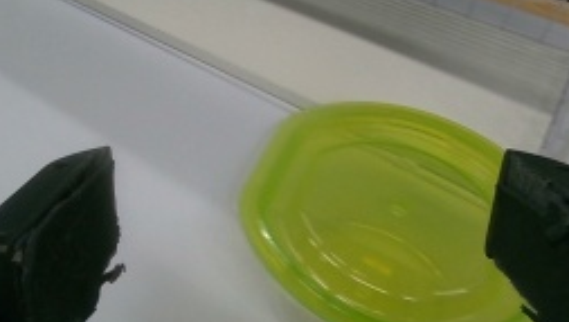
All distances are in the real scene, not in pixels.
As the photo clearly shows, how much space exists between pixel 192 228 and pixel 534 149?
7.22 inches

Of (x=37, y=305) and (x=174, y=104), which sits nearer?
(x=37, y=305)

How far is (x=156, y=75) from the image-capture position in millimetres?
301

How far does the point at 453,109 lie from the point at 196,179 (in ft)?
0.49

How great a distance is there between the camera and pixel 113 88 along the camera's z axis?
28.8cm

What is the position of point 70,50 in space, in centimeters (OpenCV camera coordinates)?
(-14.0, -7.2, 30.9)

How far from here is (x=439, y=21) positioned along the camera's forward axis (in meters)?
0.35

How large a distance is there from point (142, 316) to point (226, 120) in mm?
124

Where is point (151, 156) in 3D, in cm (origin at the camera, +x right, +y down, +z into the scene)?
(-7.0, -0.2, 25.3)

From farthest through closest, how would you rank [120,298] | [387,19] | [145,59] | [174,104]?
[387,19] > [145,59] > [174,104] > [120,298]

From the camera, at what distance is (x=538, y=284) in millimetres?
84

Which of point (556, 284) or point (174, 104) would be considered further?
point (174, 104)

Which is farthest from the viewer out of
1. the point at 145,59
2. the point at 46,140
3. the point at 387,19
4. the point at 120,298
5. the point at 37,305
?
the point at 387,19

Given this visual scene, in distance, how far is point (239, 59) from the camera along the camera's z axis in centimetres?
29.8

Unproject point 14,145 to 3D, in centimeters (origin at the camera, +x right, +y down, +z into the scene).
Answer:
(-14.2, -0.8, 24.7)

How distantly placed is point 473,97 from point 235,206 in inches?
6.19

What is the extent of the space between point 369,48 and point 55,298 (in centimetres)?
28.1

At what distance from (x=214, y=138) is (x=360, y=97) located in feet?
0.28

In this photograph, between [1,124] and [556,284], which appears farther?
[1,124]

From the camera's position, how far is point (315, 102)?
0.28 meters

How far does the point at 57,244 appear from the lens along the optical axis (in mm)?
71

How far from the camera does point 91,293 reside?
0.08m

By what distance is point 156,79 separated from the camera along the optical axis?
298mm
